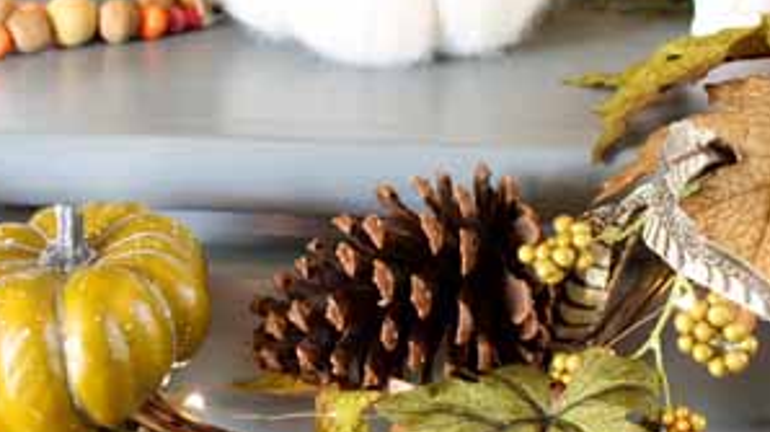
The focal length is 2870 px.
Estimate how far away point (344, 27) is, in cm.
132.9
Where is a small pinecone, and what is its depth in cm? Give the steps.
Location: (412, 291)
Edges: (254, 342), (538, 236)
Size in pixels = √((538 - 254)² + (342 - 236)²) = 303 px
Real size ≈ 12.4 cm
Depth = focal length × real size / size in pixels = 2870 × 12.4 / 303 = 117.5 cm
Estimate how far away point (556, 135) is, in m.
1.23
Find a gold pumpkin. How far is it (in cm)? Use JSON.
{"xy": [63, 324], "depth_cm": 116.0}
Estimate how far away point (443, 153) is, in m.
1.22
